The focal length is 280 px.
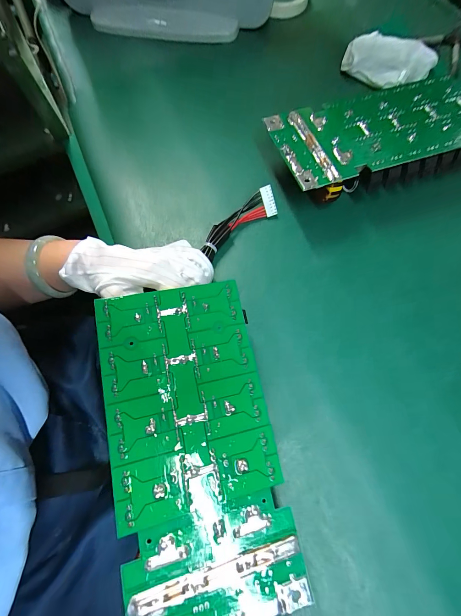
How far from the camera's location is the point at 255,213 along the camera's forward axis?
14.16 inches

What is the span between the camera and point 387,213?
34.9cm

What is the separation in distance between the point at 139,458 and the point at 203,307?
0.135 metres

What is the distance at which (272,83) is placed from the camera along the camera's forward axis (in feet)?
2.035

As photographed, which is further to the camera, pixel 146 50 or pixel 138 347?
pixel 146 50

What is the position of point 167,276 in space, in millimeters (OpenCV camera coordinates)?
(-63, -31, 282)

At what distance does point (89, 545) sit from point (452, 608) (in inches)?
14.22

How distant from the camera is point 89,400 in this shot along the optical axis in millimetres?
367

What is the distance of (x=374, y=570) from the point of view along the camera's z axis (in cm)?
23.9

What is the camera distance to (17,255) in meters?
0.309

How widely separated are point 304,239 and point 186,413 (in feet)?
0.827

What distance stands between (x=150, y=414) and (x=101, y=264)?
15.6 cm

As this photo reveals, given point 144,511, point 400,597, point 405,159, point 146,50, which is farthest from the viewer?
point 146,50

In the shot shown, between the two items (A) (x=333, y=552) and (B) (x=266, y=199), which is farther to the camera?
(B) (x=266, y=199)

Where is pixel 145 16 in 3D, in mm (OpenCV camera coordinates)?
(-135, -467, 460)

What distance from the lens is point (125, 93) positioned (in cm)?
53.8

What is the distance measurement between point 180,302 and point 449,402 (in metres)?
0.292

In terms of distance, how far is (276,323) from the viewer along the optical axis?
320 millimetres

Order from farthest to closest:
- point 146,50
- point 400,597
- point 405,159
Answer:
point 146,50 → point 405,159 → point 400,597

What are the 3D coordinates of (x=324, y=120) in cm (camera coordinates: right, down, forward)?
(11.5, -22.8, 34.2)

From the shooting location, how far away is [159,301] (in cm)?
25.7

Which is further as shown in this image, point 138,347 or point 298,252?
point 298,252

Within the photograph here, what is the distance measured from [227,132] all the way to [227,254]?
1.299 ft
